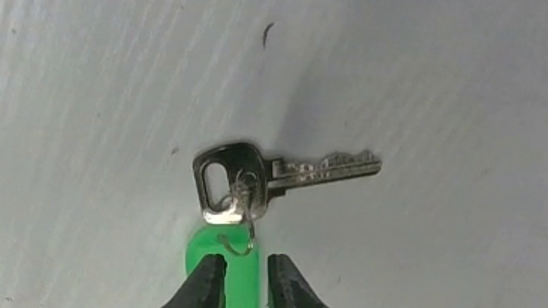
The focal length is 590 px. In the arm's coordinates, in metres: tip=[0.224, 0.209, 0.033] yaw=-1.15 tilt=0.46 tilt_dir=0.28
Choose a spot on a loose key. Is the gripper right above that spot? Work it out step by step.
Loose key: pixel (292, 170)
Spot straight below the gripper: (242, 222)
Gap right in the picture: about 0.014 m
Gap up in the picture: about 0.016 m
Picture right, in the arm's axes = (cos(yaw), sin(yaw)) = (cos(-1.15), sin(-1.15)) = (0.408, -0.913)
Picture up, in the arm's axes = (-sin(yaw), cos(yaw)) = (0.913, 0.408)
Move = gap right * picture right + gap up * picture up = 0.014 * (0.408, -0.913) + 0.016 * (0.913, 0.408) = (0.020, -0.006) m
Goal = tip + move = (0.224, 0.209) + (0.020, -0.006) = (0.244, 0.203) m
Distance to move = sqrt(0.020^2 + (-0.006)^2) = 0.021 m
Lined up (within 0.02 m)? 0.021 >= 0.02, so no
